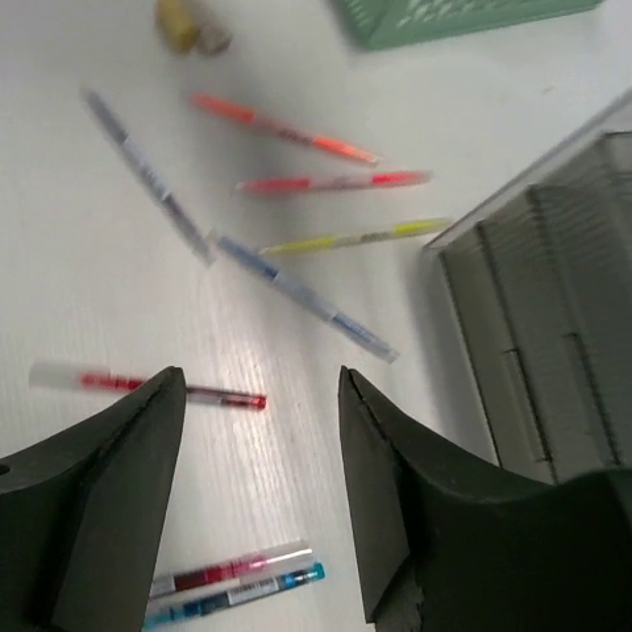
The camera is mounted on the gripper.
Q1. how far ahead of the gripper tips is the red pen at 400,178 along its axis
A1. 25.5 cm

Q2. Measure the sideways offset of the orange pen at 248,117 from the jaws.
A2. 2.1 cm to the left

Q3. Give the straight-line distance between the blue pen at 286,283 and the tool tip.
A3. 21.0 cm

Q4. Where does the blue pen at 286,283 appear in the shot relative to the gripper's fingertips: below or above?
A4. above

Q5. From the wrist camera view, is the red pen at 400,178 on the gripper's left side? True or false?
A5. false

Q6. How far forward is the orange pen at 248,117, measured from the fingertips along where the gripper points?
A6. 27.3 cm

